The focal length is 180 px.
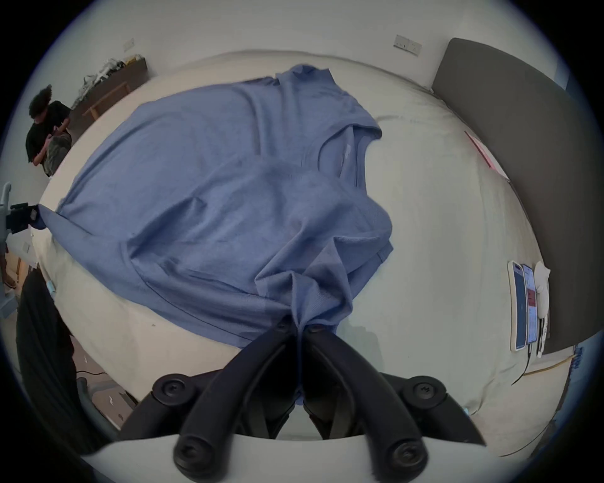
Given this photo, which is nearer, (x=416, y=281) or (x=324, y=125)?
(x=416, y=281)

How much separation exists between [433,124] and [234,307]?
1.914ft

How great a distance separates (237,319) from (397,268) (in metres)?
0.148

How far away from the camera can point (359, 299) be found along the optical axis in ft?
0.467

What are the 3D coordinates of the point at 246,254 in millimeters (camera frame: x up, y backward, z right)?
(-10, -135, -43)

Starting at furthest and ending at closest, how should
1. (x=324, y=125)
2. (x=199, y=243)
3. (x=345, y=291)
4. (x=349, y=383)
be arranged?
1. (x=324, y=125)
2. (x=199, y=243)
3. (x=345, y=291)
4. (x=349, y=383)

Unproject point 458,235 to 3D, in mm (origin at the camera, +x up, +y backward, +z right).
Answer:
(8, -173, 202)

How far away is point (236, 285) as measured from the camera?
127mm

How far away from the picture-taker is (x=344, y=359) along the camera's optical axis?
63mm

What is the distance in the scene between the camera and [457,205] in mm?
195

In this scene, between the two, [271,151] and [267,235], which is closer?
[267,235]

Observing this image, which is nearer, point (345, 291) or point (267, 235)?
point (345, 291)

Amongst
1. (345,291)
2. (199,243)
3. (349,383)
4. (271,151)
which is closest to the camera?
(349,383)

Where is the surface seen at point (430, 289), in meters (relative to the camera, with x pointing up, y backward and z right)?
(-0.048, -0.147, 0.130)

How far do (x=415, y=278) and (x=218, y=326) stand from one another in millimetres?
183

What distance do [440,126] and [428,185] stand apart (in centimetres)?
35.4

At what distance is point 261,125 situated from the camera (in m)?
0.200

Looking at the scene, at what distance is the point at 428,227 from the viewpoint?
0.172 meters

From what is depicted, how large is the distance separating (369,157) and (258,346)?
0.238 meters

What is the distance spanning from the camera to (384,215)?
0.556 ft

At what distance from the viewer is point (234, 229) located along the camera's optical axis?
146mm

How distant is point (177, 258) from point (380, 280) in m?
0.182

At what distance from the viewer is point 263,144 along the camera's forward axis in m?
0.187
